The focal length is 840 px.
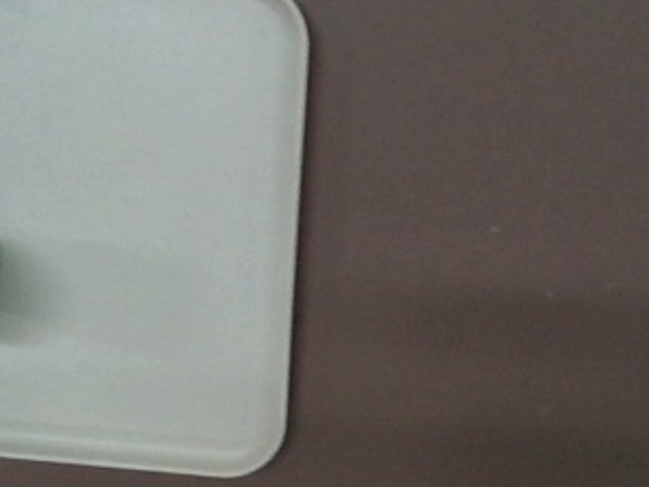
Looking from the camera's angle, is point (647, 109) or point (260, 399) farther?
point (260, 399)

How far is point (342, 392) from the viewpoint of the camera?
1.513ft

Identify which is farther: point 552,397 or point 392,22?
point 552,397

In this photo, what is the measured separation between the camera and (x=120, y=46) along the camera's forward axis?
17.10 inches

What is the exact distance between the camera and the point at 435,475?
46.7 cm

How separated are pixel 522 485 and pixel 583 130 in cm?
19.9

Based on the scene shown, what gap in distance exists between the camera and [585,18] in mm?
420

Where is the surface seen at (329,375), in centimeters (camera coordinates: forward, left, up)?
(46.0, -0.3, -7.4)

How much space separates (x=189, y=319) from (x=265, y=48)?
150mm

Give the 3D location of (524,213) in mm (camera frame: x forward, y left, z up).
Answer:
(438, -105, 16)

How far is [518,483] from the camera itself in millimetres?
465

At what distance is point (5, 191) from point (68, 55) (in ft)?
0.266

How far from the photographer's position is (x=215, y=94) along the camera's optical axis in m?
0.435

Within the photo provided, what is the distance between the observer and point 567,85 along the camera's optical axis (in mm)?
426

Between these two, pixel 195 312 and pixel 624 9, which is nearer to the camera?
pixel 624 9

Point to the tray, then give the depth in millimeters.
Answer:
[130, 159], 444 millimeters

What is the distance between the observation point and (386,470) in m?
0.468

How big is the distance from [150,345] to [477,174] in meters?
0.200
